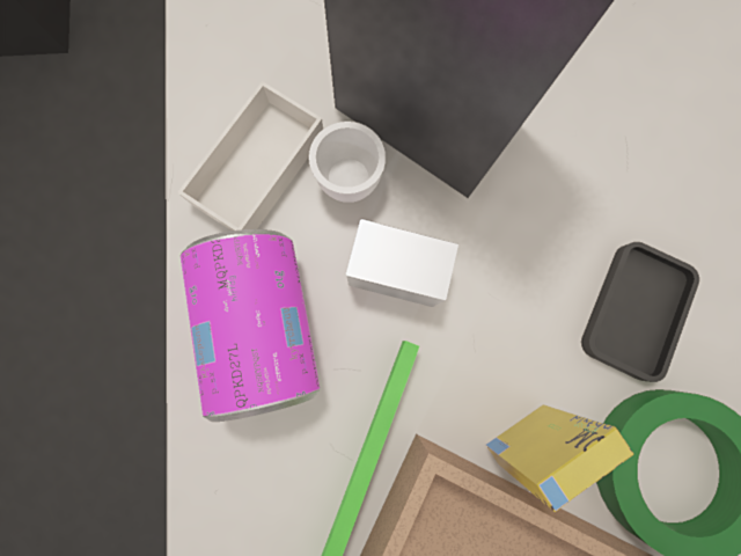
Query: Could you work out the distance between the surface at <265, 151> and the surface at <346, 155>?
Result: About 65 mm.
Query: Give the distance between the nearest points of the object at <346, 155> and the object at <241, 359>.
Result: About 43 mm.
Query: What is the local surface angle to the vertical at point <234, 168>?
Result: About 90 degrees.
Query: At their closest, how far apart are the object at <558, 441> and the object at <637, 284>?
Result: About 51 mm.
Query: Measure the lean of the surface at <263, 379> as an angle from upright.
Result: About 74 degrees.
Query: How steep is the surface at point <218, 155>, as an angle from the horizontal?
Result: About 89 degrees.
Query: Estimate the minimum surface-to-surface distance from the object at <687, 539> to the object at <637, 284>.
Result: About 7 mm.
